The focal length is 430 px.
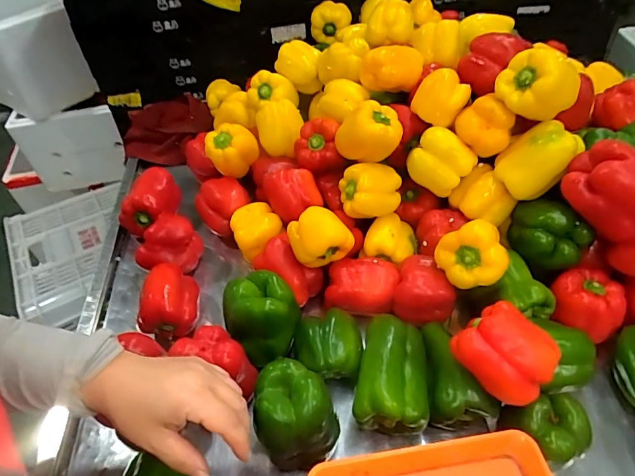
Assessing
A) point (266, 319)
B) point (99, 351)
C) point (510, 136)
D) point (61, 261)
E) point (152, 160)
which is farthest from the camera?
point (61, 261)

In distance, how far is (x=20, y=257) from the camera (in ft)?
3.420

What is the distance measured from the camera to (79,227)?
1.128 m

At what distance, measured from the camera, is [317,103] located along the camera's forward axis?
76.4 cm

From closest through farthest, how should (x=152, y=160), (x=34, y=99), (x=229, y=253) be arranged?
(x=229, y=253), (x=152, y=160), (x=34, y=99)

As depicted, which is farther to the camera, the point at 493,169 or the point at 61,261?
the point at 61,261

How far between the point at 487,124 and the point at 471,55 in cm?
15.8

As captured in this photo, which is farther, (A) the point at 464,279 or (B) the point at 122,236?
(B) the point at 122,236

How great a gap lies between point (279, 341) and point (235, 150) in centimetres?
32.1

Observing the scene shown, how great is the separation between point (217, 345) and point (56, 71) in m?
1.120

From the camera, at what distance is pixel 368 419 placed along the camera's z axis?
1.508 feet

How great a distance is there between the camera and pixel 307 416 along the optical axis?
41.1 cm

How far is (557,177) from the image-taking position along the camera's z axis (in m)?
0.526

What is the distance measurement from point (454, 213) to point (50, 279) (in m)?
0.910

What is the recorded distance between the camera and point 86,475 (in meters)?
0.464

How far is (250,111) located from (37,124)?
2.682 ft

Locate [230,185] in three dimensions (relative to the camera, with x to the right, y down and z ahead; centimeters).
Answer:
(-14.3, -8.6, 71.0)

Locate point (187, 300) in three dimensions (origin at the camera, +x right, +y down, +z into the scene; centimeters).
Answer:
(-17.4, 8.3, 57.7)

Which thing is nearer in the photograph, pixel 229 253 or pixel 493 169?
pixel 493 169

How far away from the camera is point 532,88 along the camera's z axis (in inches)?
19.73

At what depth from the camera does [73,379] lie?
33.8 cm

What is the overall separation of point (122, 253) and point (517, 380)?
61.4cm

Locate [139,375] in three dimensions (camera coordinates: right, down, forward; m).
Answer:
(-0.147, 0.114, 0.356)
